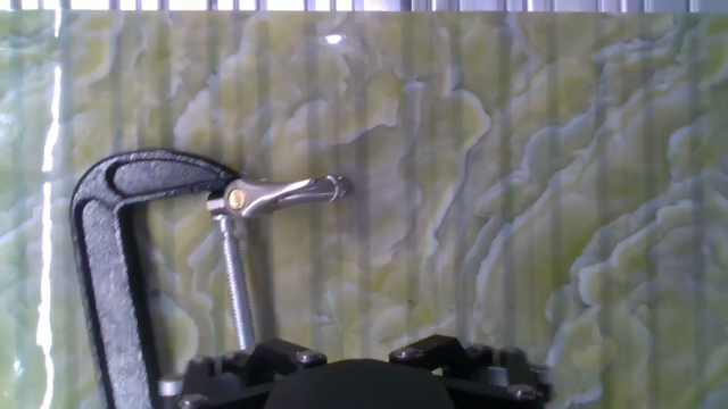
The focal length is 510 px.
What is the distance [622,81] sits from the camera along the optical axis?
1.351ft

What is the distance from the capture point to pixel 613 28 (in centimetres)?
41.3

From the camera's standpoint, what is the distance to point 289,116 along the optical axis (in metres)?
0.403

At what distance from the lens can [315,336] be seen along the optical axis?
405 millimetres

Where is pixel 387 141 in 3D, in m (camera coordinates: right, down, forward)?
(0.016, -0.046, 0.405)

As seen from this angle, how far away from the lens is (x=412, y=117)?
1.330ft

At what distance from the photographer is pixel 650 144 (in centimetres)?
41.1

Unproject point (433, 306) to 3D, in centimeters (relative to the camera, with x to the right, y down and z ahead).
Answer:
(5.2, 8.4, 40.5)

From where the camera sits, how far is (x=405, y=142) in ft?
1.328

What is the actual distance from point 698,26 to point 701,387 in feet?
0.957

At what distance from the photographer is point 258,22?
40.3cm

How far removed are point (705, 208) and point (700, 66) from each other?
114 millimetres

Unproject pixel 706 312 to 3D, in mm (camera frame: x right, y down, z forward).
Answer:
(271, 90, 412)

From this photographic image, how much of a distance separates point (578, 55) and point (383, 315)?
25.8cm

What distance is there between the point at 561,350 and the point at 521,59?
0.233 m

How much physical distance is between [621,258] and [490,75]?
0.178m

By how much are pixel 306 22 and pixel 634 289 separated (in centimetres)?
33.4

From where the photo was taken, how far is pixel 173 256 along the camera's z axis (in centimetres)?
39.8
